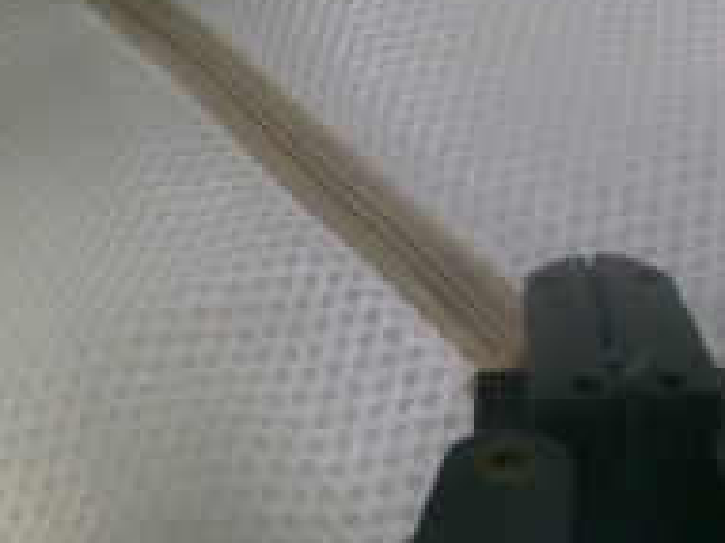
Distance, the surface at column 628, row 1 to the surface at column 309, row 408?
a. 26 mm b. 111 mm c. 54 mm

b

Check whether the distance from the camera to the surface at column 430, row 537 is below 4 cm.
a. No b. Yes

a

